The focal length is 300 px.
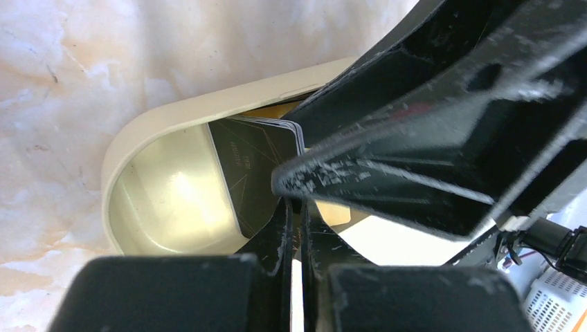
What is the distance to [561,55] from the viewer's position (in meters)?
0.07

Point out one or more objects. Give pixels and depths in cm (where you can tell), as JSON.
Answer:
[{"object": "dish", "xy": [160, 137]}, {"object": "black card", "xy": [250, 166], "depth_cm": 15.4}]

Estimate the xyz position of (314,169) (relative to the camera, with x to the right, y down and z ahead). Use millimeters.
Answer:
(6, 1, 106)

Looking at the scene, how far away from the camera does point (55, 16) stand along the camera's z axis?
0.11 meters

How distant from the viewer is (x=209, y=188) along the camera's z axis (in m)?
0.17

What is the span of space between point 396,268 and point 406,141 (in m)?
0.07

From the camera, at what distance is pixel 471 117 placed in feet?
0.30

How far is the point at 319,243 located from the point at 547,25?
0.08 m

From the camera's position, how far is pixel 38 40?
11.4 centimetres

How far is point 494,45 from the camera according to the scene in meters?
0.07

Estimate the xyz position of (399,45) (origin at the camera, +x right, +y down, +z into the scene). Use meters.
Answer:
(0.039, -0.046, 0.113)

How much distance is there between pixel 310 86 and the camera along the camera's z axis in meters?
0.15

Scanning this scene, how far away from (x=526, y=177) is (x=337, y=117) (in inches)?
2.78

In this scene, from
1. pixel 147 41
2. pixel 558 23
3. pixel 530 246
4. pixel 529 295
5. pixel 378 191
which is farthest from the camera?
pixel 529 295

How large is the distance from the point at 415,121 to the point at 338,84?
0.144 feet

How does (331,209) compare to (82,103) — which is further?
(331,209)

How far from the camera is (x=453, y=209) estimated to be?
11.4 centimetres
